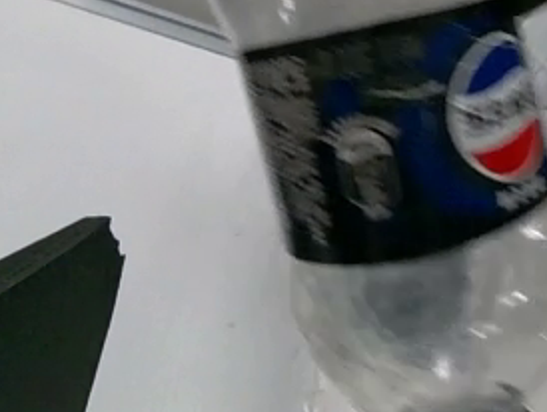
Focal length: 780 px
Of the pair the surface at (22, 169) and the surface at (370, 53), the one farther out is the surface at (22, 169).
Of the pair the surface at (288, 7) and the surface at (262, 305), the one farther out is the surface at (262, 305).
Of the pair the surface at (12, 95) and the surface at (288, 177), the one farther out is the surface at (12, 95).
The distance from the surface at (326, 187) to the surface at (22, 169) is 57 cm.
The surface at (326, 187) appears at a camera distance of 14 cm.
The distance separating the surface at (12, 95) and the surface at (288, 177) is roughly 62 cm.
